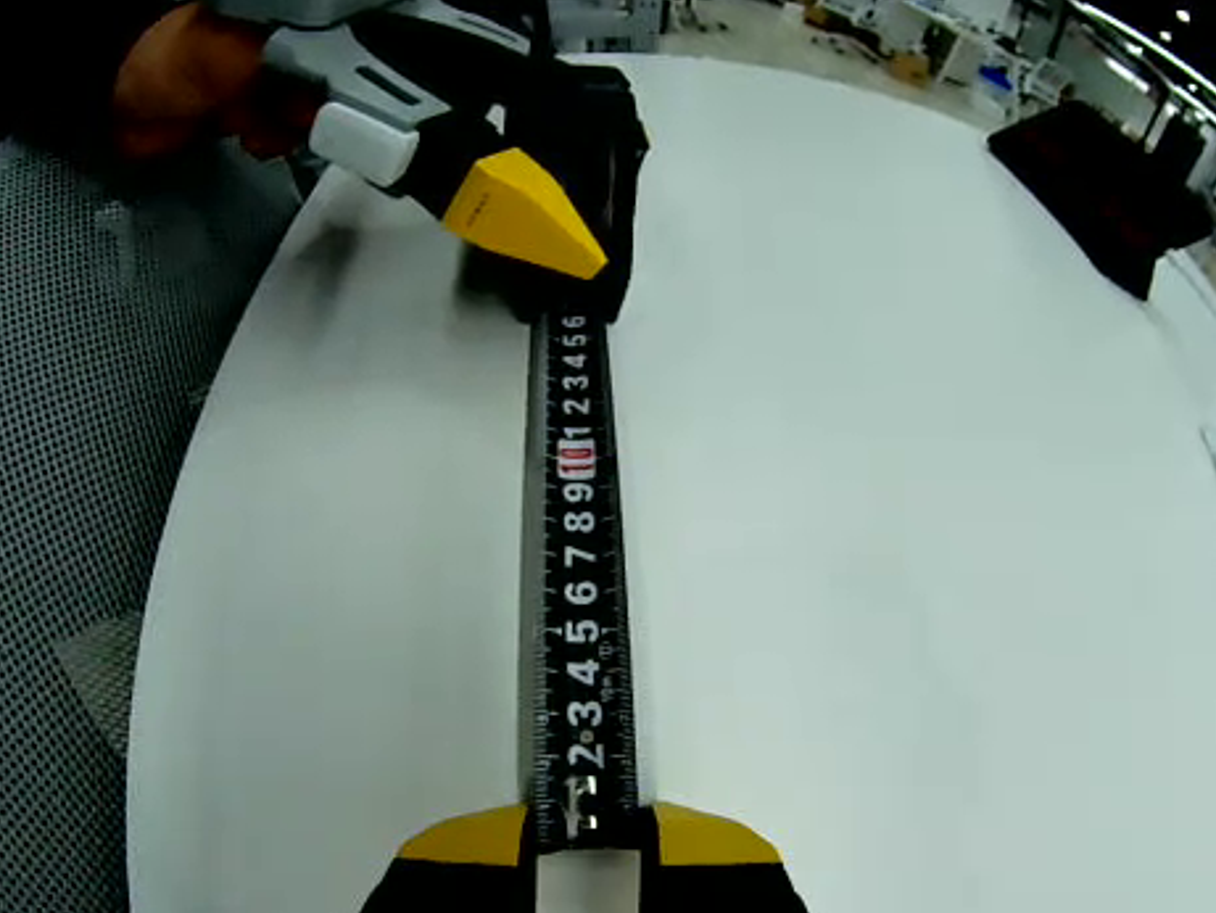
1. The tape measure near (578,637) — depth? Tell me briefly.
Roughly 124 mm.
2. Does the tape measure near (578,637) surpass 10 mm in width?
Yes.
